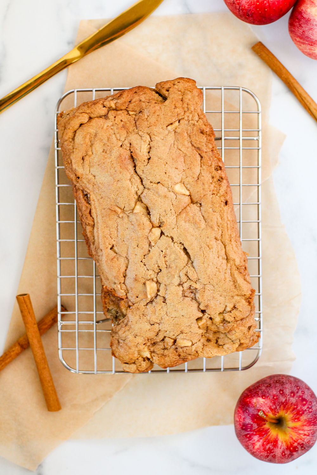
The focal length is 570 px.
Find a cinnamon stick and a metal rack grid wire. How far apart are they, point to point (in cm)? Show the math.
Cinnamon stick: pixel (38, 352), depth ≈ 48.0 cm
Metal rack grid wire: pixel (83, 269), depth ≈ 49.3 cm
Offset in the image plane ≈ 7.8 cm
Depth offset = 49.3 − 48.0 = 1.3 cm
Distance = √(offset in the image plane² + depth offset²) = √(7.8² + 1.3²) = 7.9 cm
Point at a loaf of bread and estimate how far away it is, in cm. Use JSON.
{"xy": [160, 225], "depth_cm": 42.3}
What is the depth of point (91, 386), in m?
0.50
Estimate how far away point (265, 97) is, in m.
0.49
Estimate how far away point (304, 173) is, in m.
0.50
